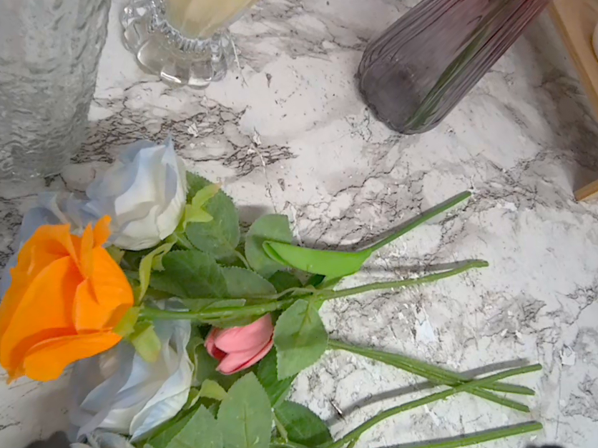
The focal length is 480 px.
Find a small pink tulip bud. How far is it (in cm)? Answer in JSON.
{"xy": [238, 344], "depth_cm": 25.5}
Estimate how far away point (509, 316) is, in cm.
46.5
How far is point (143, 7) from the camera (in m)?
0.372
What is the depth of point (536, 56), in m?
0.690
